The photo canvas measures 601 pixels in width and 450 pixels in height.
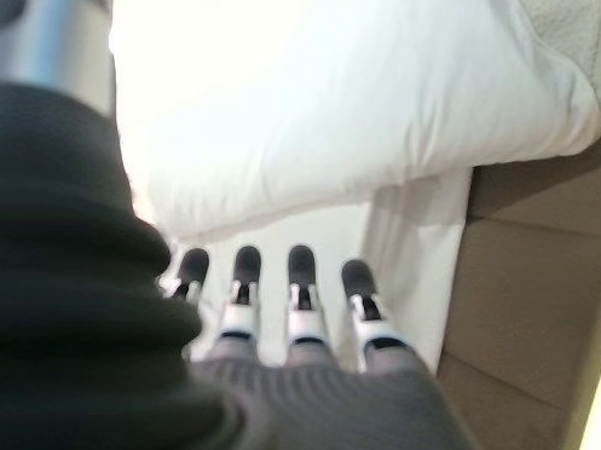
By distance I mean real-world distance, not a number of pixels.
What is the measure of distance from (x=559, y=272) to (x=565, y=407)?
6.33 inches

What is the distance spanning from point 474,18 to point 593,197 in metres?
0.25

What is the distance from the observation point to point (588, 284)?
18.65 inches

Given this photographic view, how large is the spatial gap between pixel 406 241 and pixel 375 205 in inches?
3.04

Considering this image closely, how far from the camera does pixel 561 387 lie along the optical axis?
0.48 m

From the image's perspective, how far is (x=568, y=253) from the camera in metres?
0.49

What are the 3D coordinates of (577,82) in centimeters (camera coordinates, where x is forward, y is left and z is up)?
(40.7, -27.9, 14.5)

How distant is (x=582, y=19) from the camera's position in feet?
1.48

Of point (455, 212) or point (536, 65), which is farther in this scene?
point (455, 212)

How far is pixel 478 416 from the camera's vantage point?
0.52 metres

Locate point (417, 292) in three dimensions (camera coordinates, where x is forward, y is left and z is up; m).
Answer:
(0.573, -0.173, -0.102)

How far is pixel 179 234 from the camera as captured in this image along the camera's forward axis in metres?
0.99

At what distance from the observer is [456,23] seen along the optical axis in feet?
1.42

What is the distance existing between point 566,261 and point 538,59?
0.793 feet

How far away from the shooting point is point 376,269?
1.783 ft

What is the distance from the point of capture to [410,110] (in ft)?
1.46

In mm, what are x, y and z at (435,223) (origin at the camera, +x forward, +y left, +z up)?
(575, -199, 2)

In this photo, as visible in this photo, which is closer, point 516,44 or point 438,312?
point 516,44

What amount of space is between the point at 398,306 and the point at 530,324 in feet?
0.52

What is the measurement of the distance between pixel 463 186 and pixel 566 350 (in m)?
0.24
